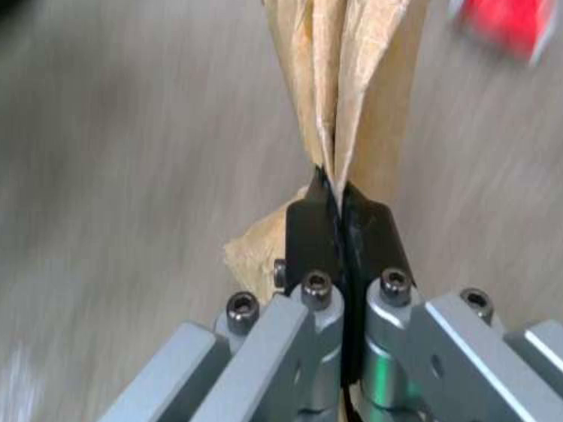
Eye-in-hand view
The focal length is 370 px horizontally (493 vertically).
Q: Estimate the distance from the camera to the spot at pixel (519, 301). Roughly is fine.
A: Around 10 inches
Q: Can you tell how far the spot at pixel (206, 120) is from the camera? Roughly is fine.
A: Around 15 inches
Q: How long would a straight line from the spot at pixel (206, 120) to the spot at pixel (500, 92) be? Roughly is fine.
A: Around 11 inches
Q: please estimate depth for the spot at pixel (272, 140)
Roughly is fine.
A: Around 14 inches
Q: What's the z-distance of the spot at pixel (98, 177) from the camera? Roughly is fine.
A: Around 15 inches
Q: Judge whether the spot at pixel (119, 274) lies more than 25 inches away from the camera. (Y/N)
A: N
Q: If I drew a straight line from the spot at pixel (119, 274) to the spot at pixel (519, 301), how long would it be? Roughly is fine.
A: Around 13 inches
